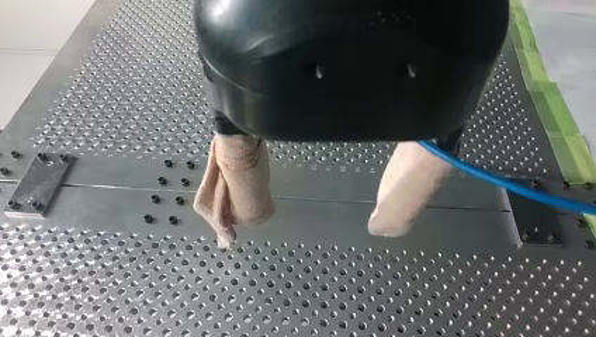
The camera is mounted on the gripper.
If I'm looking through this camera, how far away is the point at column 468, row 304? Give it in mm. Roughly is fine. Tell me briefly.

Its depth is about 459 mm.

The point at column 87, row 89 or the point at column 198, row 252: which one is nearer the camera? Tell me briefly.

The point at column 198, row 252 is closest.

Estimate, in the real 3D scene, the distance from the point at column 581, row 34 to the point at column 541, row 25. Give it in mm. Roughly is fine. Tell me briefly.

About 73 mm, straight-line.

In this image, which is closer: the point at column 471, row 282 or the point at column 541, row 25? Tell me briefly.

The point at column 471, row 282, it seems.

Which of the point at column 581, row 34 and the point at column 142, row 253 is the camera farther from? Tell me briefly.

I think the point at column 581, row 34.

